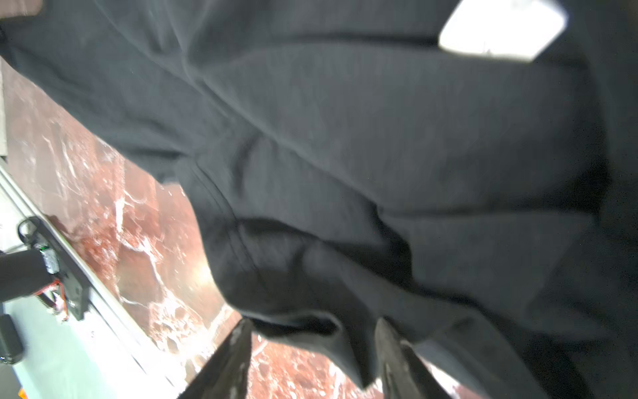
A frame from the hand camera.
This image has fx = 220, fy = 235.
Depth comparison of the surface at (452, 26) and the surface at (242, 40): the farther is the surface at (242, 40).
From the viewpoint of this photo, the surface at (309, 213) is 13 centimetres away.
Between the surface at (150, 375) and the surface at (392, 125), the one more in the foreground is the surface at (392, 125).
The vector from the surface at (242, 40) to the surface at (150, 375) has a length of 36 centimetres.
